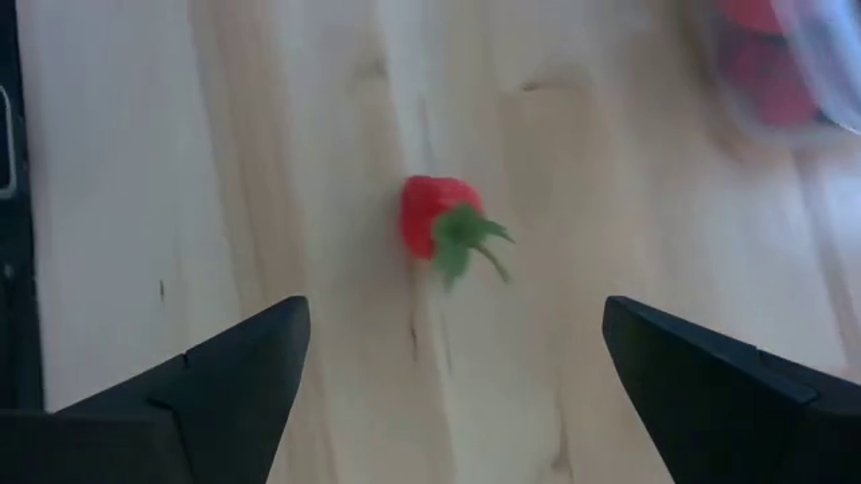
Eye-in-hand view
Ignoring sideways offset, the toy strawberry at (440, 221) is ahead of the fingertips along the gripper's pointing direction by 4.3 centimetres.
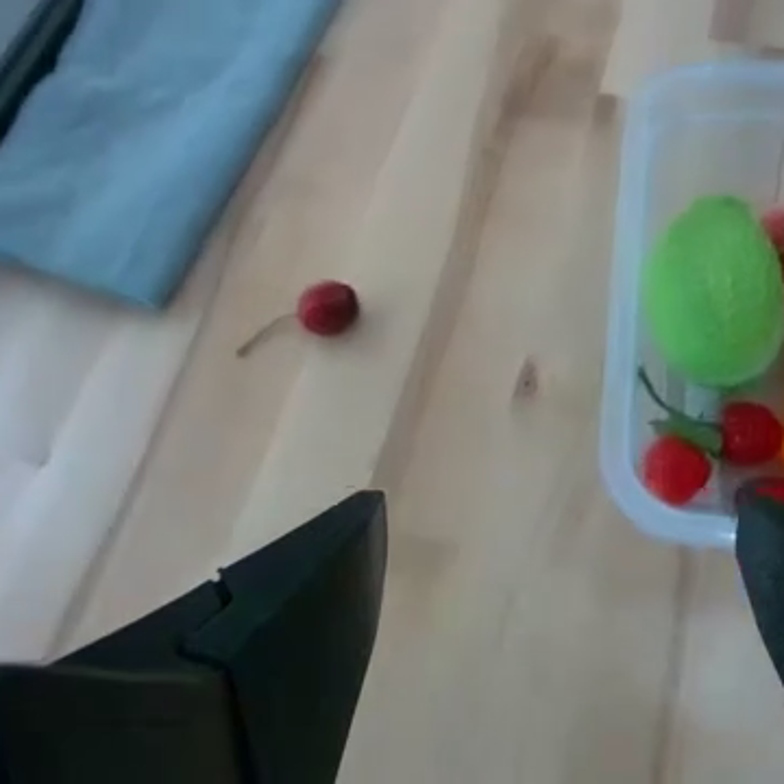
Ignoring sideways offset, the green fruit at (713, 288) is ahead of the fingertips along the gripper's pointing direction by 13.6 centimetres.
